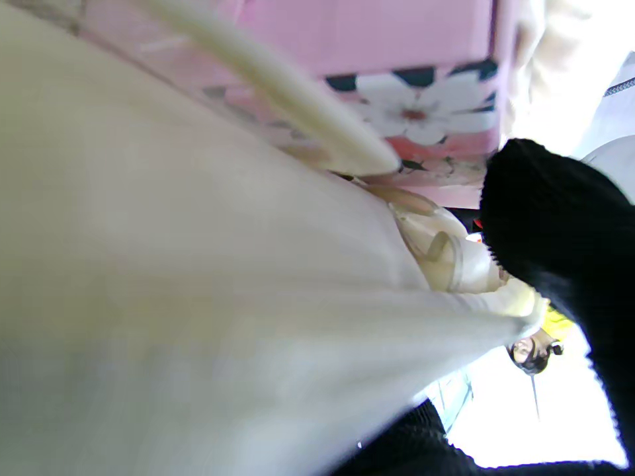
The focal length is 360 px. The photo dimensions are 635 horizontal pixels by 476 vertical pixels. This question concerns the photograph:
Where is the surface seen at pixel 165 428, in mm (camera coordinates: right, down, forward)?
(-25, 31, 56)

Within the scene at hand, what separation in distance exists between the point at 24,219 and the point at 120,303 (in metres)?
0.020

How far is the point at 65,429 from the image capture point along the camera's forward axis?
4.9 centimetres

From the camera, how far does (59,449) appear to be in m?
0.048

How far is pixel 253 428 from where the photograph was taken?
0.063 m

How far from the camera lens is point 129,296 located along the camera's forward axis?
58mm

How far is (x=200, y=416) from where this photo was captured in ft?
0.194

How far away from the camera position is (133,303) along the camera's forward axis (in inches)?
2.27

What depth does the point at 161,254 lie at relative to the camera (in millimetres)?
63

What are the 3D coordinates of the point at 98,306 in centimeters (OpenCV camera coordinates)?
(-3.5, 1.1, 5.5)

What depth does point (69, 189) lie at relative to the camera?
57mm

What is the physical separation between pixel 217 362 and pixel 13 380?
3.0 centimetres

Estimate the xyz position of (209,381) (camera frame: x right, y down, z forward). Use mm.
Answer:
(-19, 25, 61)

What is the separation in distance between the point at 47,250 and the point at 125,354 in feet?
0.068

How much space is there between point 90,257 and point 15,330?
0.047 ft

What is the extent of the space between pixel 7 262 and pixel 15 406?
0.021m

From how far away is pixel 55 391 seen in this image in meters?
0.049
